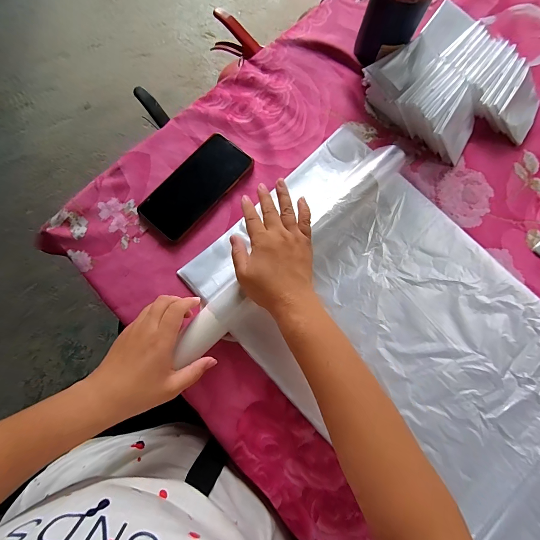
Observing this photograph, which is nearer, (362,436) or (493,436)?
(362,436)

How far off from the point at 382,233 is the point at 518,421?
0.855 ft

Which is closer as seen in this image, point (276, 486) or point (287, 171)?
point (276, 486)

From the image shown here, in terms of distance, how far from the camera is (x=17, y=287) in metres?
0.92

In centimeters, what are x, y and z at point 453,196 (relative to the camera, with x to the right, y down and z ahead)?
(24.8, -10.1, 40.7)

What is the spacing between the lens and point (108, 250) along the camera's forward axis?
0.38m

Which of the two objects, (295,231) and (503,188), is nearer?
(295,231)

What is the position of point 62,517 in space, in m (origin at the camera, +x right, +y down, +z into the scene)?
(-0.140, 0.165, 0.197)

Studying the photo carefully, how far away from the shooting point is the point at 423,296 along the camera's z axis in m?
0.38

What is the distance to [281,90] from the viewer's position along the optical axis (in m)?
0.43

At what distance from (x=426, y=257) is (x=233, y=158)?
28.8 cm

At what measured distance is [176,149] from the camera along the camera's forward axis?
0.41 meters

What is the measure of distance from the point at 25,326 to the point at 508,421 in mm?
1155

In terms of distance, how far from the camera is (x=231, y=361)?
362mm

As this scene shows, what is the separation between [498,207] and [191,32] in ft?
4.28

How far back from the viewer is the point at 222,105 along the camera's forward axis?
424 millimetres

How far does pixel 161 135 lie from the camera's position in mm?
412

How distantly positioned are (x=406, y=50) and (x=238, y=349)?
46.3 centimetres

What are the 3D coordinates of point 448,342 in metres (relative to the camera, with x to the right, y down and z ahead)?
(0.214, 0.086, 0.370)

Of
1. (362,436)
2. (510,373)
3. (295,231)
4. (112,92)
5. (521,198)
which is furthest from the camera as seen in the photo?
(112,92)

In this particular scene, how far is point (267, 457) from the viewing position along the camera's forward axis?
344mm

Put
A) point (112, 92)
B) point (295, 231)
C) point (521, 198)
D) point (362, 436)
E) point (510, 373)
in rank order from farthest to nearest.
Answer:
point (112, 92)
point (521, 198)
point (510, 373)
point (295, 231)
point (362, 436)

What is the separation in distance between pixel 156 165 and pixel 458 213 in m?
0.42
